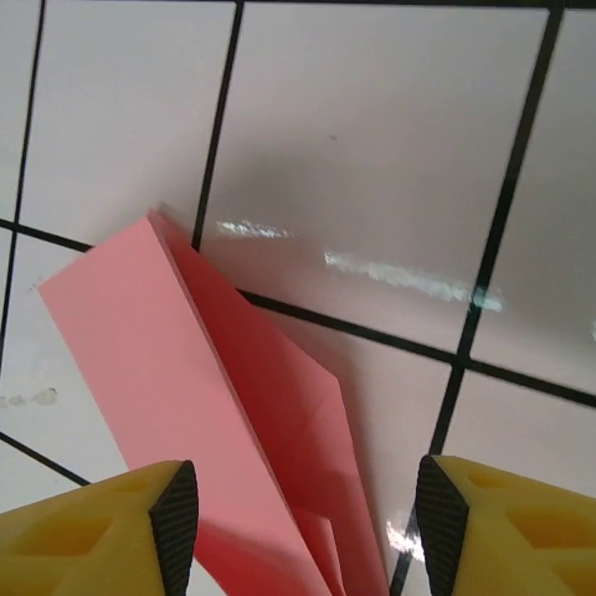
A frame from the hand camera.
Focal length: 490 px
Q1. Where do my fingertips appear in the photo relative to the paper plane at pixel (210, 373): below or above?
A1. Below.

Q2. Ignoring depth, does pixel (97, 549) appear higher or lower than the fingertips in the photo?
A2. Lower.

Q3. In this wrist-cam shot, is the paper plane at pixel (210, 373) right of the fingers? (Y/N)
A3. N.

